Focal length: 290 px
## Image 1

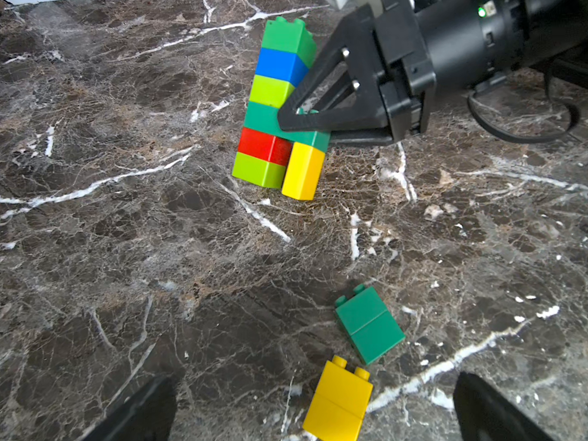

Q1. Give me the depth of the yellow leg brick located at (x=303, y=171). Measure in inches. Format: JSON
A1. {"result_in": 9.0}

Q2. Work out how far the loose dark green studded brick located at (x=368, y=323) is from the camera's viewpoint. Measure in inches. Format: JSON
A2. {"result_in": 7.6}

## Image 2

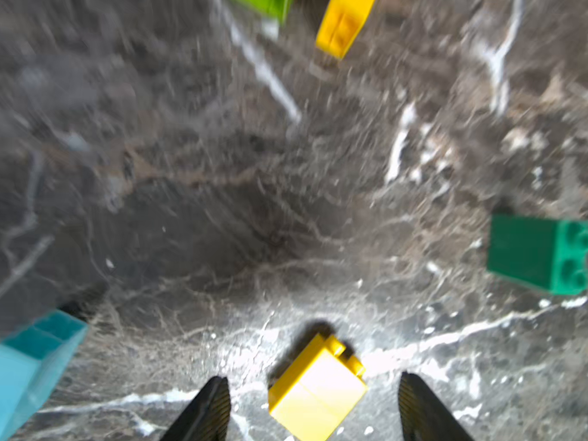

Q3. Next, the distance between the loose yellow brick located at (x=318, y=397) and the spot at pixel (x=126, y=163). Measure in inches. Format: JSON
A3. {"result_in": 5.3}

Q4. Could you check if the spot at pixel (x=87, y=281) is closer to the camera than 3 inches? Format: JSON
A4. {"result": false}

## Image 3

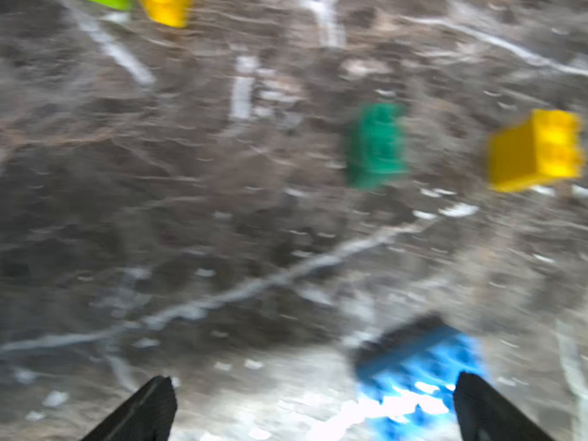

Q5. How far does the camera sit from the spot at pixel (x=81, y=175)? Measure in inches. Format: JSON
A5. {"result_in": 6.6}

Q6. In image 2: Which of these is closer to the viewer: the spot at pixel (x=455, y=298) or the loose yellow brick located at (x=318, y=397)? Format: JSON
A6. {"result": "loose yellow brick located at (x=318, y=397)"}

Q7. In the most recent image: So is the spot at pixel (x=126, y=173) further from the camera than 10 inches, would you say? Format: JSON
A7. {"result": false}

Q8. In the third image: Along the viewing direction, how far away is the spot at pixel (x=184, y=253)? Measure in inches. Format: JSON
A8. {"result_in": 6.5}

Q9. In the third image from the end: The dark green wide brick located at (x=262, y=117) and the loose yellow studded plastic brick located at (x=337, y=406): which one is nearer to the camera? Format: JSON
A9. {"result": "loose yellow studded plastic brick"}

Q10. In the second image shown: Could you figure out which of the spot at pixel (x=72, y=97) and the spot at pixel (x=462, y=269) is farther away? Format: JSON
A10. {"result": "spot at pixel (x=462, y=269)"}

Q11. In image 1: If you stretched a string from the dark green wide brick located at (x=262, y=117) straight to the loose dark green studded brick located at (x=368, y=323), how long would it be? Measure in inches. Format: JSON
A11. {"result_in": 6.5}

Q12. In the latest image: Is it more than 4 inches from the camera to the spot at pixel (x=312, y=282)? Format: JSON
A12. {"result": true}

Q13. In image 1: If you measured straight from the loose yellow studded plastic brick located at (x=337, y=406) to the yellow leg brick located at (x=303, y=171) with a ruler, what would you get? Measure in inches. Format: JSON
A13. {"result_in": 6.1}

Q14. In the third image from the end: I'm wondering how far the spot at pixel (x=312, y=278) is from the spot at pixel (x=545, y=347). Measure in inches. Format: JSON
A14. {"result_in": 6.6}

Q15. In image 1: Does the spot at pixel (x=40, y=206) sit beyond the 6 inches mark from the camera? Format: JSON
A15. {"result": true}

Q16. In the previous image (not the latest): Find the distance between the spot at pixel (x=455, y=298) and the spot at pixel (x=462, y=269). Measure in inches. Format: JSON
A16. {"result_in": 0.6}

